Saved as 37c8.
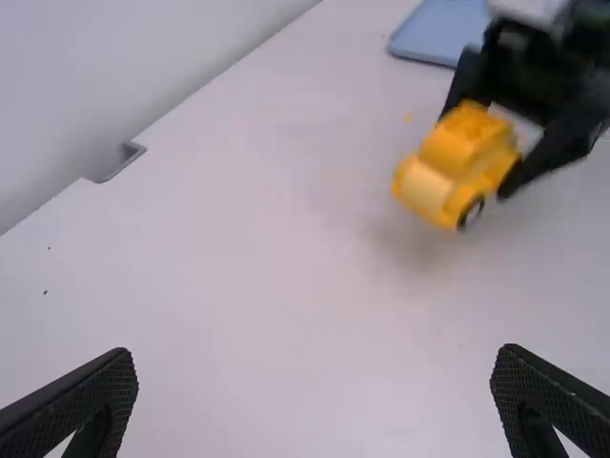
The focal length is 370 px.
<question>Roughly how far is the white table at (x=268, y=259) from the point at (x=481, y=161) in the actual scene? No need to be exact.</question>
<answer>18 cm</answer>
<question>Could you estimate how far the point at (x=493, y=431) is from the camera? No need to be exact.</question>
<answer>22 cm</answer>
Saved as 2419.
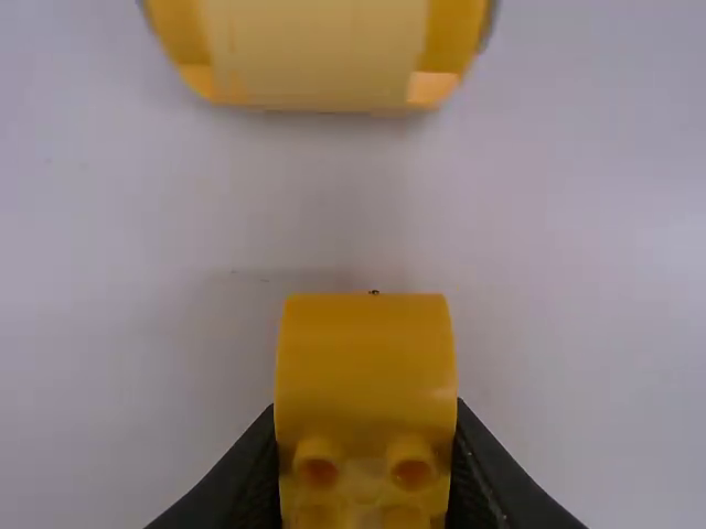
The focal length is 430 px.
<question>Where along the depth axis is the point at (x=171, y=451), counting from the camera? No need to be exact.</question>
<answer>11 cm</answer>
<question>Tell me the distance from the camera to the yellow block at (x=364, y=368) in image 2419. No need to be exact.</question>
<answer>7 cm</answer>
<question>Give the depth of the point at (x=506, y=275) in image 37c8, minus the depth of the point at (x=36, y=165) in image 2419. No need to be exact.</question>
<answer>19 cm</answer>
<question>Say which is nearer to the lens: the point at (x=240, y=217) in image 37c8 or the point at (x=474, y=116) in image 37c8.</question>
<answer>the point at (x=474, y=116) in image 37c8</answer>
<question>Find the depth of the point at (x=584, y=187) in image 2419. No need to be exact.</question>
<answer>10 cm</answer>
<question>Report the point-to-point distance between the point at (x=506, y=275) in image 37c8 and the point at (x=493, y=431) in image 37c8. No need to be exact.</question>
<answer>12 cm</answer>
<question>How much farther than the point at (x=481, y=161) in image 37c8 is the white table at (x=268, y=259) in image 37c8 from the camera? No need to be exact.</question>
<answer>7 cm</answer>
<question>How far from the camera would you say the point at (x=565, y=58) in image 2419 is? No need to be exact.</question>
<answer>10 cm</answer>
